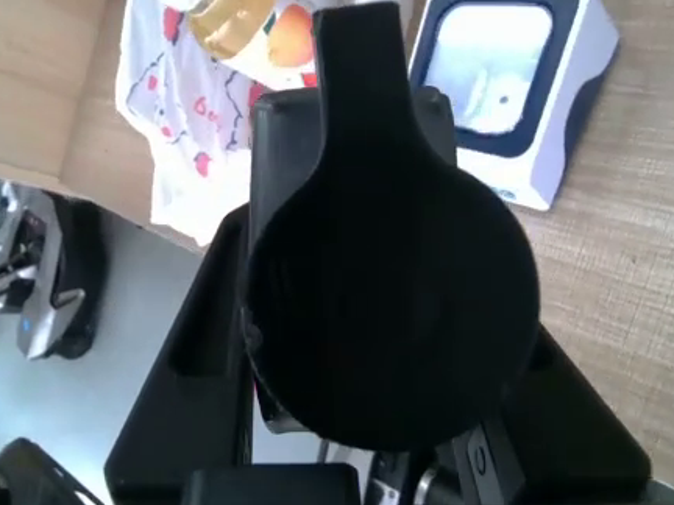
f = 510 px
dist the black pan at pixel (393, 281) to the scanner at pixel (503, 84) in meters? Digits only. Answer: 0.250
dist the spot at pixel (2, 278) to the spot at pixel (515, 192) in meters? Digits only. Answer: 1.919
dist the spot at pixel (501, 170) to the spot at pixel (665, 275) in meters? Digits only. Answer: 0.100
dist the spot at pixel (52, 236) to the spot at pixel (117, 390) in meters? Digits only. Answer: 0.580
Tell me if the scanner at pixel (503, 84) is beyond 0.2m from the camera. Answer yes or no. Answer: yes
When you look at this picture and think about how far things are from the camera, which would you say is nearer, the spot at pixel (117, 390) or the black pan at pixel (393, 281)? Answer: black pan at pixel (393, 281)
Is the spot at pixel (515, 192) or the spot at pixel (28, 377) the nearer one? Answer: spot at pixel (515, 192)
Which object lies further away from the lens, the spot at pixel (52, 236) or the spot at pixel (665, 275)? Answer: spot at pixel (52, 236)
